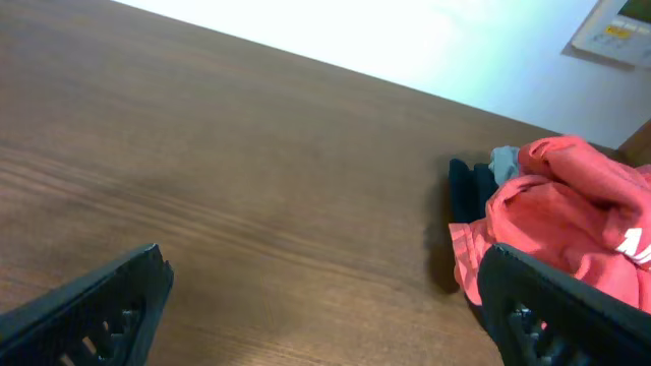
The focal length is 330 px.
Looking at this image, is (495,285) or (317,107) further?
(317,107)

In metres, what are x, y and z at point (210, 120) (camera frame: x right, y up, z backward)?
(-0.136, 0.074, -0.398)

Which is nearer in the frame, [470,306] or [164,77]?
[470,306]

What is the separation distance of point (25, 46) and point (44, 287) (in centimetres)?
36.4

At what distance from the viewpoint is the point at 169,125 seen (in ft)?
1.219

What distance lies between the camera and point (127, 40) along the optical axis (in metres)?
0.491

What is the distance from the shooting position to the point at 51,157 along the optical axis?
0.988ft

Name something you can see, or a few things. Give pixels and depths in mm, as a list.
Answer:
- shirt (570,207): 257 mm
- pale wall panel (613,28): 496 mm

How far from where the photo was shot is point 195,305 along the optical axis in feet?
0.778

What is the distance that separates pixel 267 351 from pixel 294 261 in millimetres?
76

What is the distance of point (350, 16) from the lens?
536 millimetres

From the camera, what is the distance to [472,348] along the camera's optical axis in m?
0.264

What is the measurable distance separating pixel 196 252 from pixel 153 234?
40 mm

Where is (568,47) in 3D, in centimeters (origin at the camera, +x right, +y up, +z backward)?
(39.7, 21.8, -52.8)

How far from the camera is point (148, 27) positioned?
534 millimetres

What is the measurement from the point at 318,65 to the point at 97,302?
0.571 meters

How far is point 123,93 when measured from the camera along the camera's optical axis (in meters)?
0.395

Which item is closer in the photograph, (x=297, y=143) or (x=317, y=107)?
(x=297, y=143)
